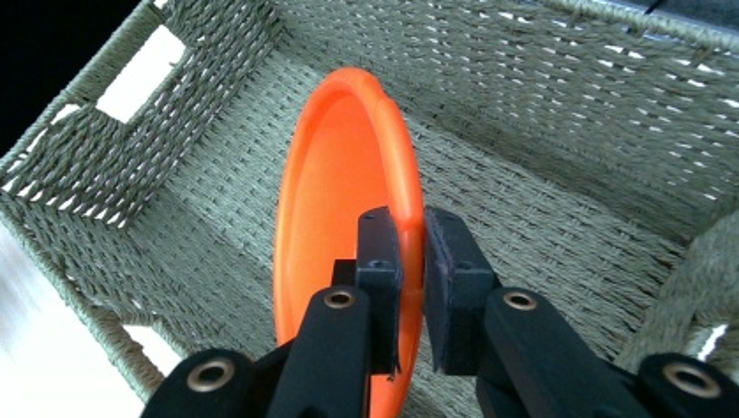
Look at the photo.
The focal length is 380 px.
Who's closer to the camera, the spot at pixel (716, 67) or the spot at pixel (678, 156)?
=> the spot at pixel (716, 67)
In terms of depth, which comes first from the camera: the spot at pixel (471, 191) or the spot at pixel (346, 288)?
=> the spot at pixel (346, 288)
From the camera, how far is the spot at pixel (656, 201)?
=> 24.1 cm
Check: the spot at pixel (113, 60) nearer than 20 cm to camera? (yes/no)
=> no
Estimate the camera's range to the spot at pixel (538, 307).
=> 6.6 cm
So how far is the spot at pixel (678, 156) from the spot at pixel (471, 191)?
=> 11.9 cm
